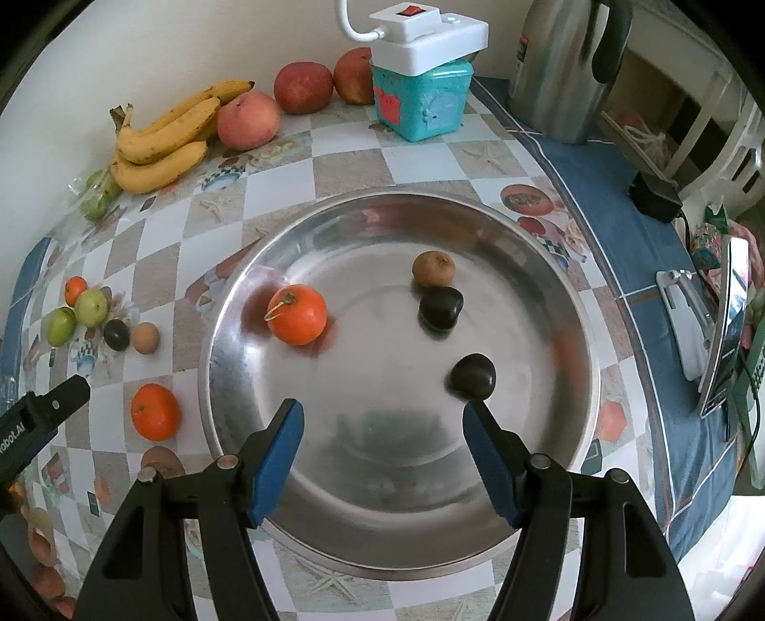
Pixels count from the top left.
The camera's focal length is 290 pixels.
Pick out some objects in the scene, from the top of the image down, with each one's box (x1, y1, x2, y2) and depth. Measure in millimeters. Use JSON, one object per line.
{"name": "teal plastic container", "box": [372, 59, 473, 142], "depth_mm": 206}
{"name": "red peach", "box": [218, 90, 281, 151], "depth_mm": 222}
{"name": "round metal tray", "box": [199, 189, 599, 579], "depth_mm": 156}
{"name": "black plum", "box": [419, 287, 464, 332], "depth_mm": 170}
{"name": "black plum", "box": [448, 353, 496, 400], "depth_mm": 157}

